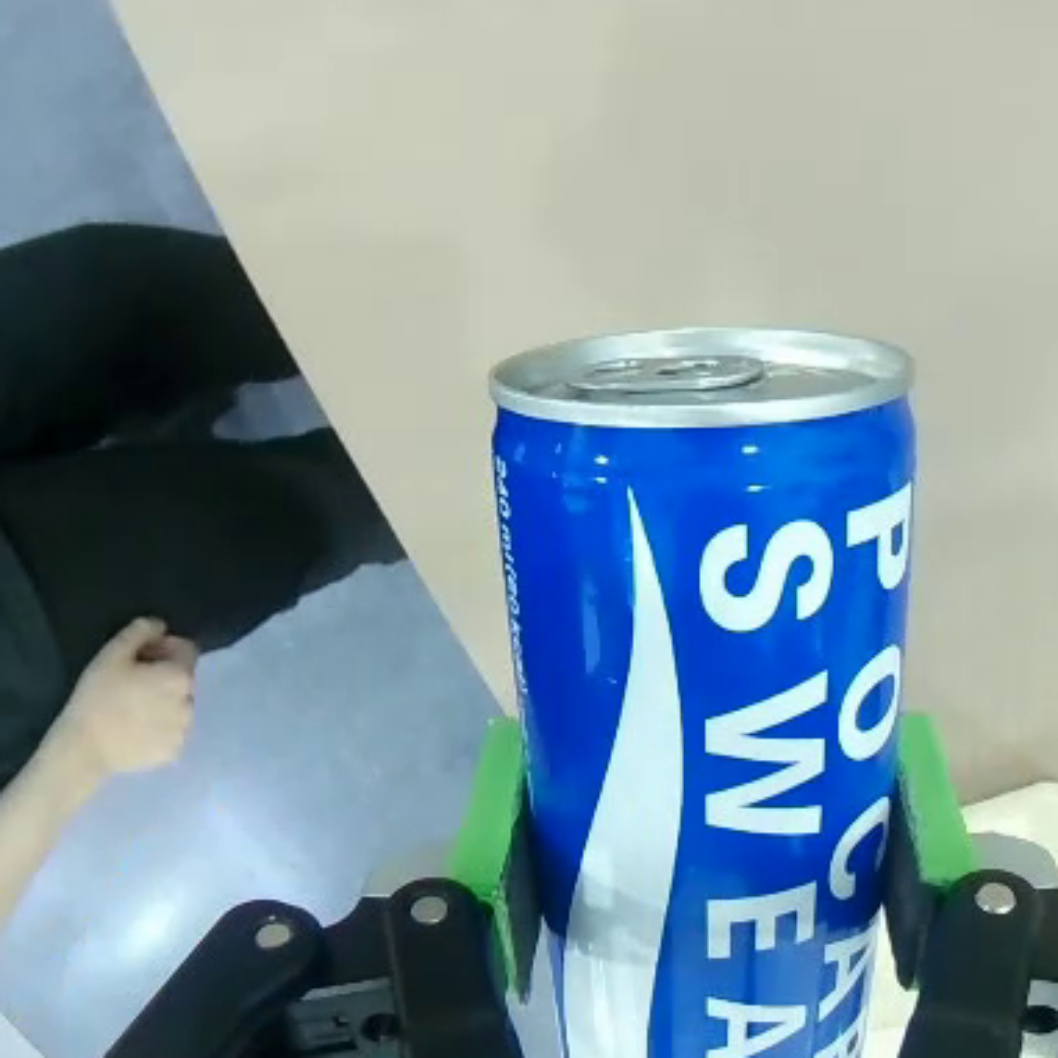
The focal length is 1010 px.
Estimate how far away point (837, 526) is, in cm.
10.4
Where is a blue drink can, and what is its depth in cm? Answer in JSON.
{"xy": [703, 484], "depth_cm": 9.9}
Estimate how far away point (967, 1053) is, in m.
0.075
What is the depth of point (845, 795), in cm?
11.3
